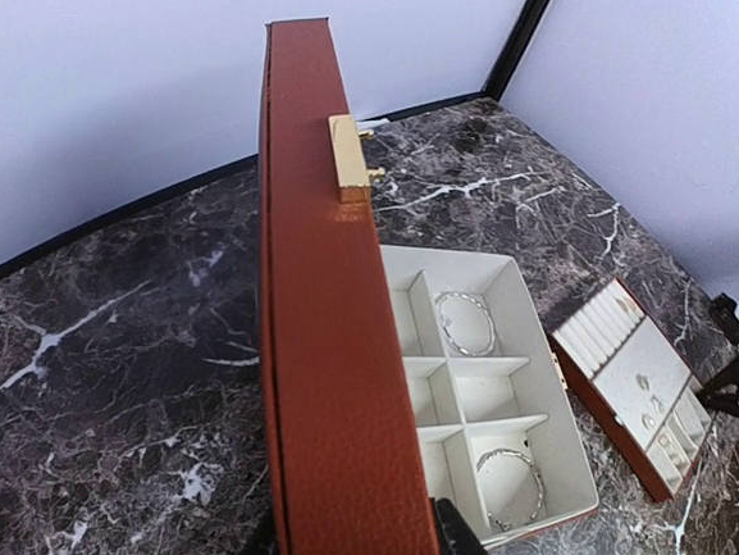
larger camera distance the surface at column 363, row 445 or the surface at column 460, row 19: The surface at column 460, row 19
closer to camera (the surface at column 279, row 221 vs the surface at column 583, row 403): The surface at column 279, row 221
closest between the surface at column 386, row 400 and the surface at column 131, row 9: The surface at column 386, row 400
the surface at column 521, row 198 camera range: 55.6 centimetres
the surface at column 386, row 400 → the surface at column 521, row 198 length: 53.0 centimetres
3D dist the surface at column 460, row 19 to the surface at column 131, row 9: 47.2 centimetres
